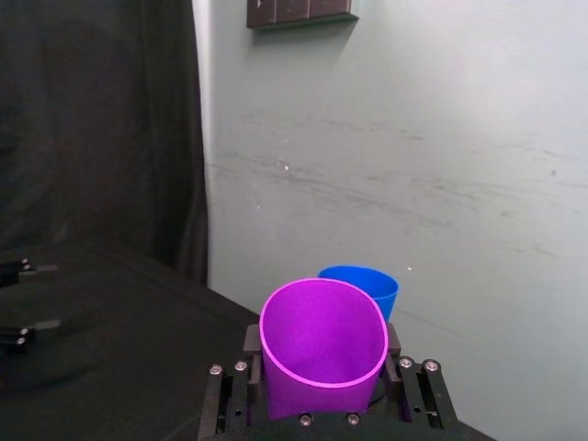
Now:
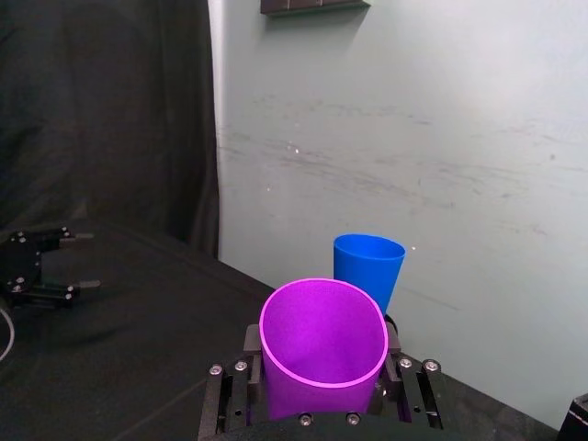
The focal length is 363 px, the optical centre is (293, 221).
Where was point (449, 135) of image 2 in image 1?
[444, 151]
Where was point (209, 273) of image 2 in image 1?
[193, 300]
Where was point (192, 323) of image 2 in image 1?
[170, 360]
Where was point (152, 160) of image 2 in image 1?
[137, 179]
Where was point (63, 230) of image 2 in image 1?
[24, 262]
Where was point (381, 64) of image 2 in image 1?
[372, 78]
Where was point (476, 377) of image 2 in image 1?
[479, 405]
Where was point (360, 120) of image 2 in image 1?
[351, 136]
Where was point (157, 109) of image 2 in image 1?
[141, 126]
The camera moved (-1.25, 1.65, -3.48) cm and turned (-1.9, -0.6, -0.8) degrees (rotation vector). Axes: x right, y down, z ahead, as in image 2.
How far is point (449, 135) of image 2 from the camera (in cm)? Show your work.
Match in image 1: (444, 151)
Lens distortion: small
Corrected for the turn = (444, 151) rotated by (1.9, 0.6, 0.8) degrees = (451, 140)
Shift in y = 140 - 135 = 5 px, too small to triangulate
Estimated depth: about 62.8 cm
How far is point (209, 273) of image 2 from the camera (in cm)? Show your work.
Match in image 1: (193, 300)
Lens distortion: small
Corrected for the turn = (193, 300) rotated by (1.9, 0.6, 0.8) degrees = (197, 286)
Shift in y = 286 - 273 = 13 px
Pixels from centre = 286 - 221 = 65 px
Depth = (focal length * move down - pixels from centre * move ahead) / shift = (363 * 1.65 - 65 * (-3.48)) / 13 = (598.95 - (-226.2)) / 13 = 825.15 / 13 = 63.5 cm
